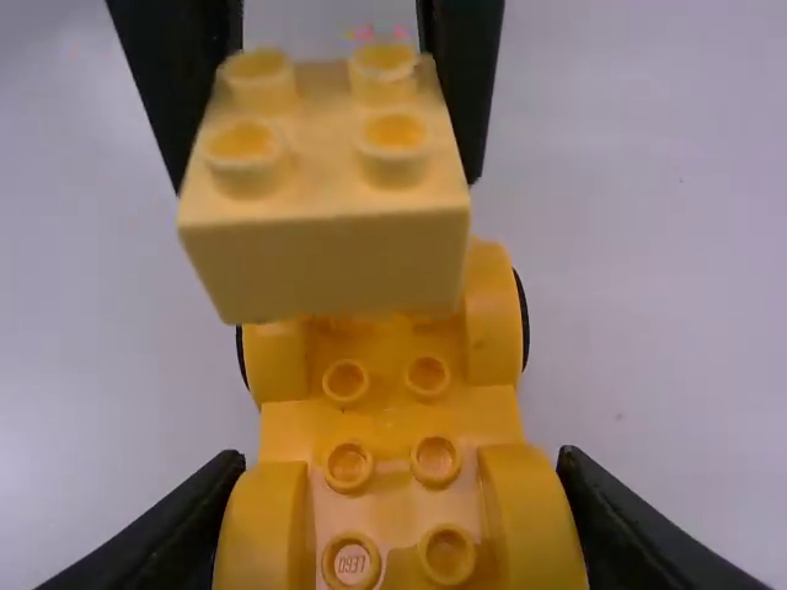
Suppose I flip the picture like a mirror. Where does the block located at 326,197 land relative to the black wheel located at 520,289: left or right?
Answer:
right
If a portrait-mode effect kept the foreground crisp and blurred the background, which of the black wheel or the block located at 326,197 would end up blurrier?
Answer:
the black wheel
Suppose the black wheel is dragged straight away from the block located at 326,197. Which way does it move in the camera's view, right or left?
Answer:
right
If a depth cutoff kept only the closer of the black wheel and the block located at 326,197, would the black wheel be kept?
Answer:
no
